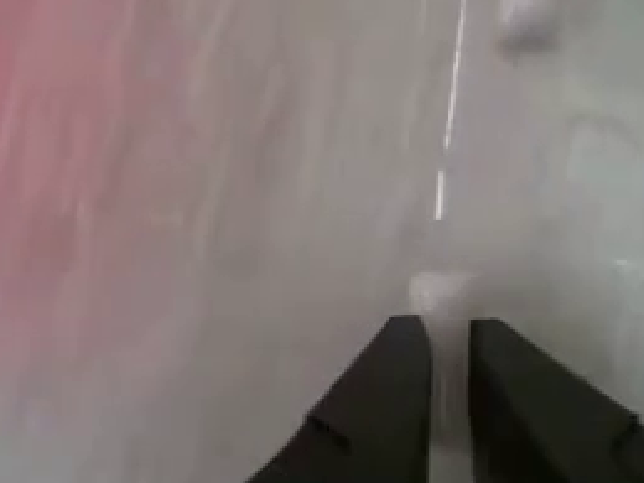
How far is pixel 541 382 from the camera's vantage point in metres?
0.084

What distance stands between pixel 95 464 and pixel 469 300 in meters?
0.059

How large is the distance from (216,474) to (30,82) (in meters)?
0.070

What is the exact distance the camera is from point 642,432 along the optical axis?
7.2 centimetres

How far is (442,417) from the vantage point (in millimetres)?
105

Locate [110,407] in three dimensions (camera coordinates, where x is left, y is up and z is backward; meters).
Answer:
(0.031, -0.024, -0.120)

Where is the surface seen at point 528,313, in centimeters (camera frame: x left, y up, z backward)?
(-2.8, -1.0, -10.7)

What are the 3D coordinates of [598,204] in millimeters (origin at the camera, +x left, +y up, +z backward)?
(-38, 5, -107)

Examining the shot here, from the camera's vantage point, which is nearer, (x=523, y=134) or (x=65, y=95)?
(x=523, y=134)

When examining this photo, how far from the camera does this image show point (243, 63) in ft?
0.408

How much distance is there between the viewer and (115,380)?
0.121 meters

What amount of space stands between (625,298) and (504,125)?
29 millimetres

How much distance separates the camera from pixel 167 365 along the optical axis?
0.391 ft

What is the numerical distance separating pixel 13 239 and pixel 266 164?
0.140 feet

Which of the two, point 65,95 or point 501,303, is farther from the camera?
point 65,95

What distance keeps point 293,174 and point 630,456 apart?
0.219 ft

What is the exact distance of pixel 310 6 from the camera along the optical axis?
0.123 metres

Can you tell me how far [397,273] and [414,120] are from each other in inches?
0.89

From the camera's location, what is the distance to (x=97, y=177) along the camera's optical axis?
0.128m

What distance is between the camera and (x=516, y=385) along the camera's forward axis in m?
0.083

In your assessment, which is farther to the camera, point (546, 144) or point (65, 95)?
point (65, 95)
